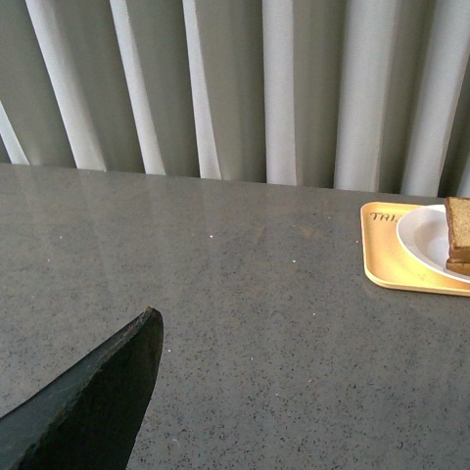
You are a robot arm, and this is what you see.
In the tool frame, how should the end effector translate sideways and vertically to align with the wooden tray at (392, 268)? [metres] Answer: right by 0.140 metres, then down by 0.226 metres
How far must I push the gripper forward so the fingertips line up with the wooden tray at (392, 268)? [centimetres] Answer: 35.8 centimetres
